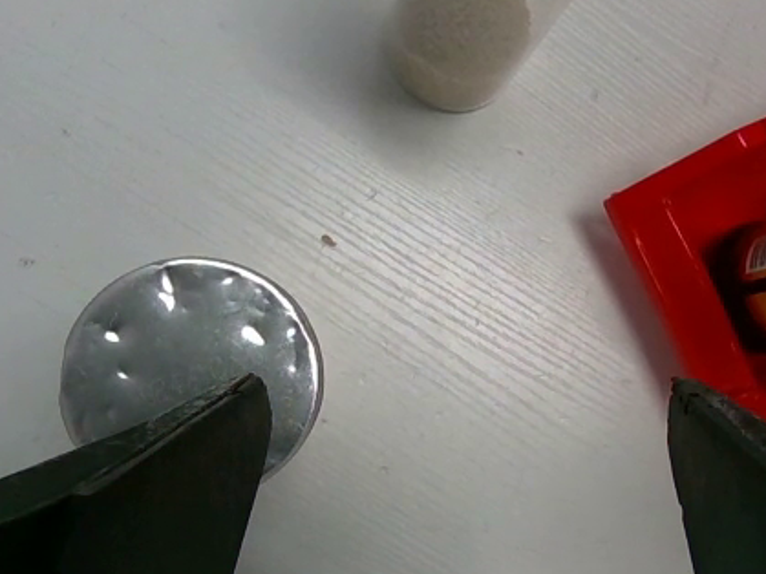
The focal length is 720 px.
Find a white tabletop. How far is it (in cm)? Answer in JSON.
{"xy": [468, 562], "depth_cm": 32.3}
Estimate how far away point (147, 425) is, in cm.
11.3
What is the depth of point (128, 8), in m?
0.306
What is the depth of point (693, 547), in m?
0.130
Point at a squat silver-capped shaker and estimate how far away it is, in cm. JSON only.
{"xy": [191, 361], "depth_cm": 16.2}
